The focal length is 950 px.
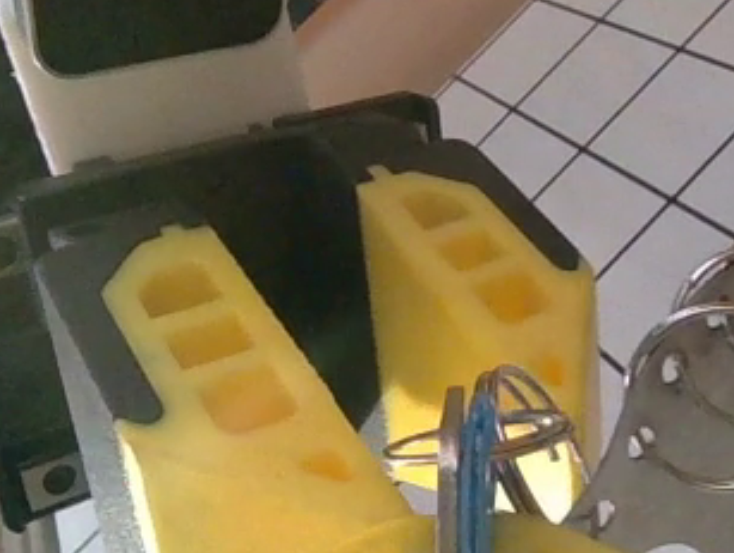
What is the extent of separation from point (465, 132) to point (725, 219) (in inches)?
10.76

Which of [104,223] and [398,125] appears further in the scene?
[398,125]

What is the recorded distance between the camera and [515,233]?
0.150 m

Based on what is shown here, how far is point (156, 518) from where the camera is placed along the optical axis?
115 mm

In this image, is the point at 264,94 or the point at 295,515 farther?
the point at 264,94

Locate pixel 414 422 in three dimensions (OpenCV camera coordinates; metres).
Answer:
(0.008, 0.025, 0.164)

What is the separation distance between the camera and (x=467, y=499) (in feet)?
0.261

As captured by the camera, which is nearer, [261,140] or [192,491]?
[192,491]

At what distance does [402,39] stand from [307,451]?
2.544ft

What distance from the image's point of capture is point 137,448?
0.373ft

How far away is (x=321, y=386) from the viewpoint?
0.121 m

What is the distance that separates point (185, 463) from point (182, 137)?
8.3cm

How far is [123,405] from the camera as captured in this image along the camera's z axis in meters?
0.118

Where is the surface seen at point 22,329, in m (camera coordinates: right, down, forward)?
(-0.060, 0.009, 0.172)

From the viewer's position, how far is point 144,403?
118 mm

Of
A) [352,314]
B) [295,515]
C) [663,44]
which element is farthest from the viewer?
[663,44]

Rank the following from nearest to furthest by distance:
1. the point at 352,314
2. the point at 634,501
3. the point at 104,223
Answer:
the point at 634,501 < the point at 104,223 < the point at 352,314

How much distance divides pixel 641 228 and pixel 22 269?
1.530 feet

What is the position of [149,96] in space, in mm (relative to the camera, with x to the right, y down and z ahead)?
(-38, -32, 169)

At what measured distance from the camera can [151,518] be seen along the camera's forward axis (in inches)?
4.53

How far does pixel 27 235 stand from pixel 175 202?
2.4 centimetres

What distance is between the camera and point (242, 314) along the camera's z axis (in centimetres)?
13.1

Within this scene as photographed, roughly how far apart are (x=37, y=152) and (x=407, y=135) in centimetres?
9.7
